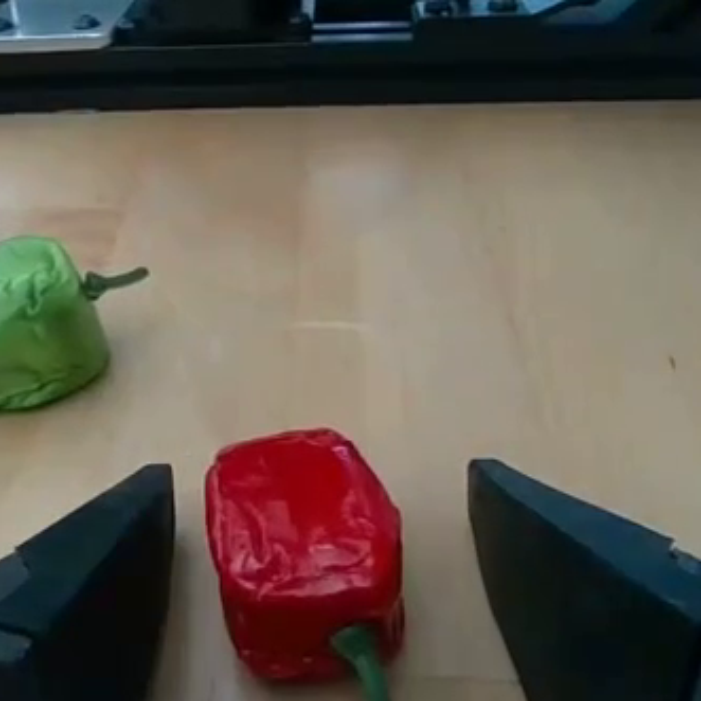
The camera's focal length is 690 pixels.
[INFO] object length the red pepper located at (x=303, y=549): 34 mm
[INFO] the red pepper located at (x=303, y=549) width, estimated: 22 mm
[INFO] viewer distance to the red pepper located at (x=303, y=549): 86 mm
